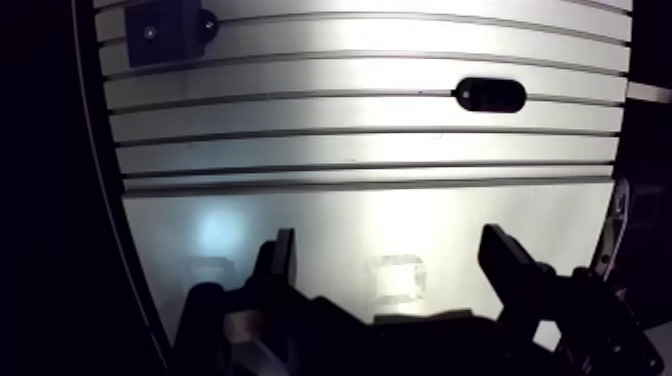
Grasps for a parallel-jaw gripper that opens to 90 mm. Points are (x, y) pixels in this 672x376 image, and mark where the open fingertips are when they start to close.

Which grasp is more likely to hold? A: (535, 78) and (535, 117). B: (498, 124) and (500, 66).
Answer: B

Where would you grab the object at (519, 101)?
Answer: [[497, 124], [500, 66]]

